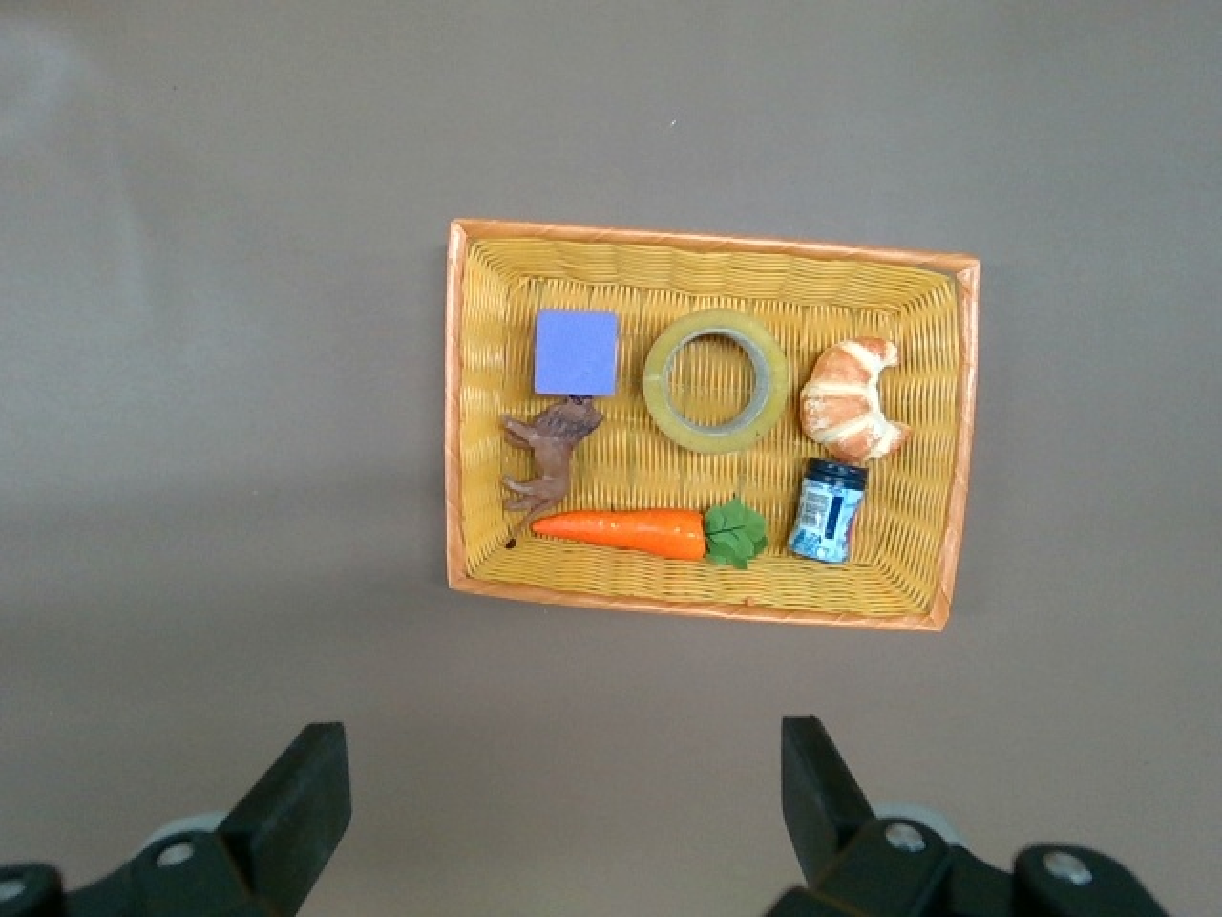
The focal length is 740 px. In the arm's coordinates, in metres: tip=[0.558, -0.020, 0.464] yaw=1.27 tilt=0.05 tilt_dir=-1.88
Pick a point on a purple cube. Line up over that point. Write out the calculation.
Purple cube: pixel (575, 342)
Going straight down, the gripper lands at: (624, 470)
Gap right in the image ≈ -0.033 m
Gap up in the image ≈ 0.102 m
Image right, in the arm's axes = (cos(yaw), sin(yaw)) = (cos(1.27), sin(1.27)) = (0.296, 0.955)
Image up, in the arm's axes = (-sin(yaw), cos(yaw)) = (-0.955, 0.296)
Move = gap right × image right + gap up × image up = -0.033 × (0.296, 0.955) + 0.102 × (-0.955, 0.296) = (-0.107, -0.001) m
Target = tip + move = (0.558, -0.020) + (-0.107, -0.001) = (0.451, -0.021) m
Distance to move = √((-0.107)² + (-0.001)²) = 0.107 m
Lined up already (within 0.02 m)? 0.107 ≥ 0.02, so no
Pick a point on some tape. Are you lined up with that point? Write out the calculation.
Tape: pixel (749, 428)
Going straight down, the gripper lands at: (624, 470)
Gap right in the image ≈ 0.099 m
Gap up in the image ≈ 0.035 m
Image right, in the arm's axes = (cos(yaw), sin(yaw)) = (cos(1.27), sin(1.27)) = (0.296, 0.955)
Image up, in the arm's axes = (-sin(yaw), cos(yaw)) = (-0.955, 0.296)
Move = gap right × image right + gap up × image up = 0.099 × (0.296, 0.955) + 0.035 × (-0.955, 0.296) = (-0.004, 0.105) m
Target = tip + move = (0.558, -0.020) + (-0.004, 0.105) = (0.554, 0.085) m
Distance to move = √((-0.004)² + 0.105²) = 0.105 m
Lined up (within 0.02 m)? 0.105 ≥ 0.02, so no
